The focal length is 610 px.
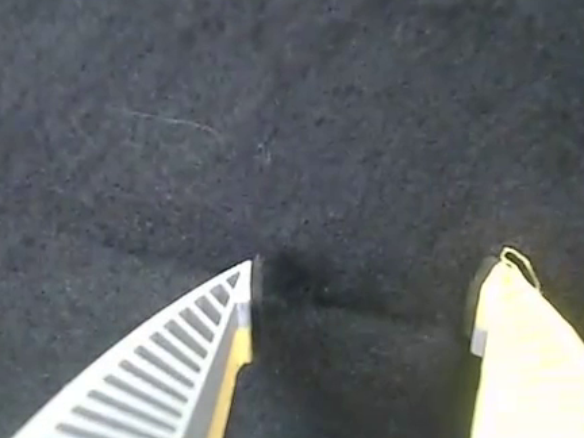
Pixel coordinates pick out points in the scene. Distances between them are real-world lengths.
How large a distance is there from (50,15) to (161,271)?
0.06 meters

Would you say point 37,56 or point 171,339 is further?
point 37,56

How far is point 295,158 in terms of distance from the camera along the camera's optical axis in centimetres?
12.2

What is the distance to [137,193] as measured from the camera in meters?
0.13

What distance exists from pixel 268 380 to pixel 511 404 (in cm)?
5.8

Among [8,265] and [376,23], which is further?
[8,265]

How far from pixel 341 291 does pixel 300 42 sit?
0.05 meters

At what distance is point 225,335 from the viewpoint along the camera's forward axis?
106mm

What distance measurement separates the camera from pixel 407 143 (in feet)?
0.39

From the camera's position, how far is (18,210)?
0.14 meters

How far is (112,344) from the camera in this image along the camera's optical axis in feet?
0.45

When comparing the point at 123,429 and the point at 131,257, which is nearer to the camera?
the point at 123,429

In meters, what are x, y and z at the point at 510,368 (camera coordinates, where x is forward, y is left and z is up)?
(0.094, -0.033, -0.022)

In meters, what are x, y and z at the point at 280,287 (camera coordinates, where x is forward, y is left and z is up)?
(0.129, 0.002, -0.014)

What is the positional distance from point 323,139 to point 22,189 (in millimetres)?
67

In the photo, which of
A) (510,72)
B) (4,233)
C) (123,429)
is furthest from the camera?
(4,233)

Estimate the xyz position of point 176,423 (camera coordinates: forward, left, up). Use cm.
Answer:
(8.7, 1.6, -2.8)

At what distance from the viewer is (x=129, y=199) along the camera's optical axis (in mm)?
130

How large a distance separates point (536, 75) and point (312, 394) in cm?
7.7

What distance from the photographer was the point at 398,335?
0.13m

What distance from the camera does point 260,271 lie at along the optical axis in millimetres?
128

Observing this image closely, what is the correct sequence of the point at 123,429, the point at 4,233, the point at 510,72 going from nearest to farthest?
the point at 123,429
the point at 510,72
the point at 4,233

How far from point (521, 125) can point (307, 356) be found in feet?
0.21
